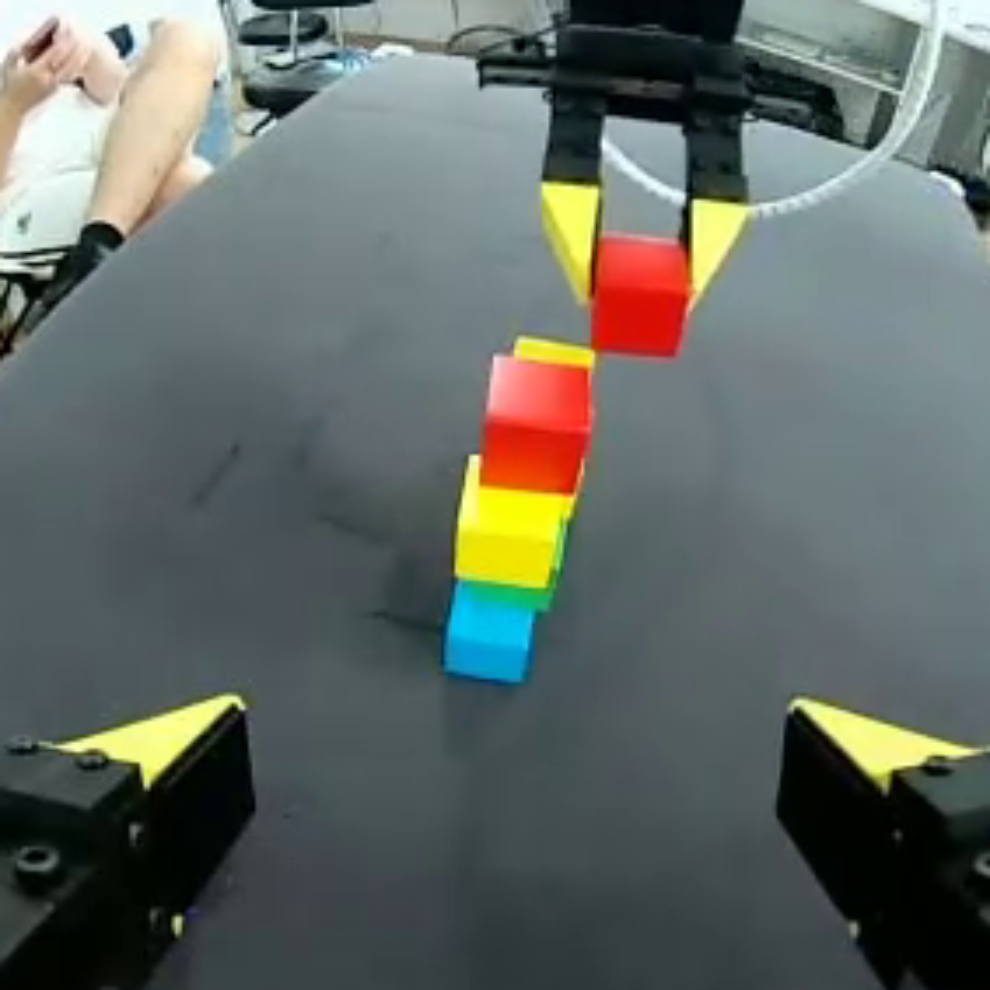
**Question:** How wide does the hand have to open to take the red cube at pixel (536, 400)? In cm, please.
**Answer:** 2.9 centimeters

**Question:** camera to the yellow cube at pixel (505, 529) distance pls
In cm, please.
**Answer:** 22.1 centimeters

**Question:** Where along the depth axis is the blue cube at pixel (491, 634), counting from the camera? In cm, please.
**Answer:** 26.0 centimeters

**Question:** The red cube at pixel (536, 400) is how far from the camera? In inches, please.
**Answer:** 8.6 inches

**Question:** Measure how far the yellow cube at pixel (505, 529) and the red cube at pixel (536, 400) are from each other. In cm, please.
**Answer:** 4.0 centimeters

